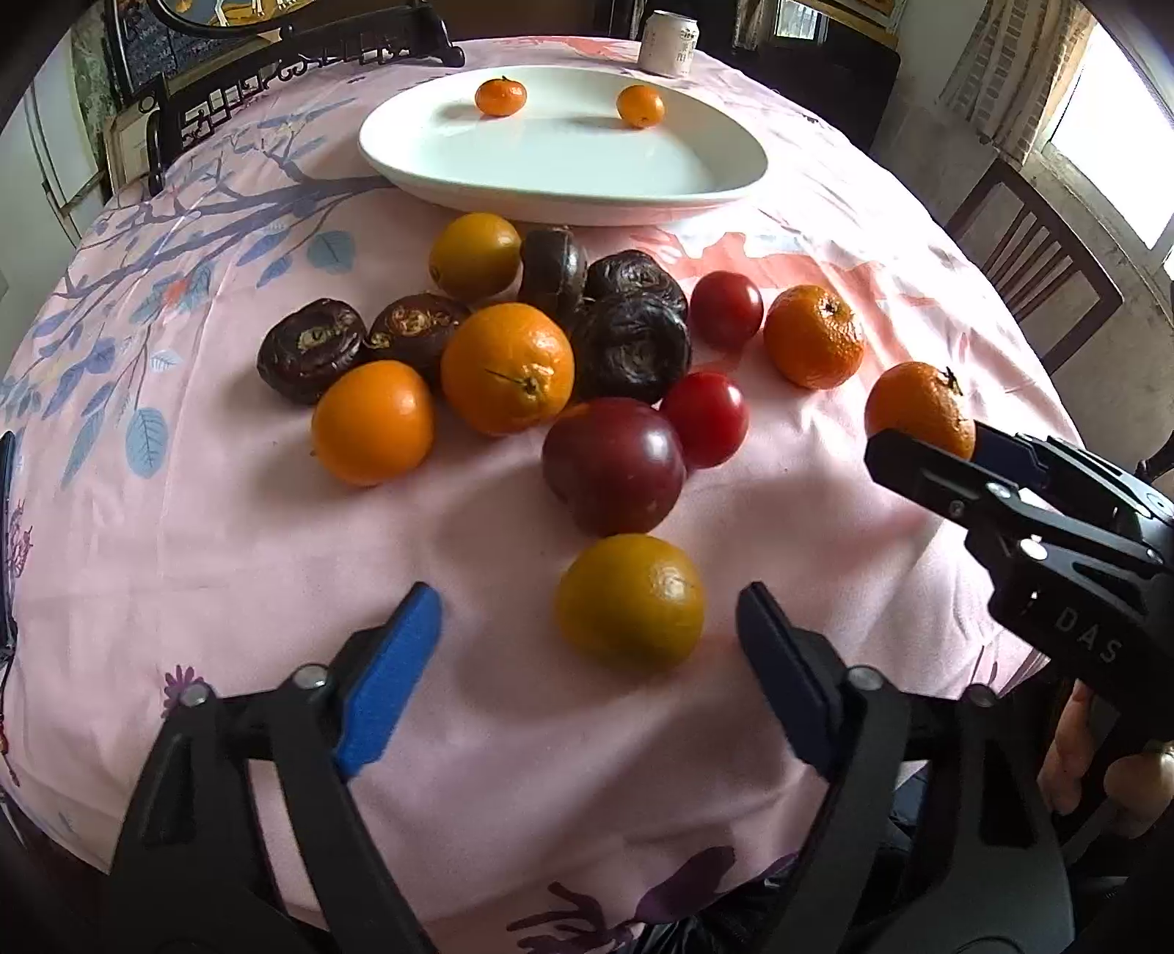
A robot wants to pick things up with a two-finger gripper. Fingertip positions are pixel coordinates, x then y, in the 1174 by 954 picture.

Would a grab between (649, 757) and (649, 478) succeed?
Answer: No

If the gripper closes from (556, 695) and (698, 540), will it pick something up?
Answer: Yes

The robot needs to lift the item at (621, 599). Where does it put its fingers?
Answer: [[538, 559], [706, 669]]

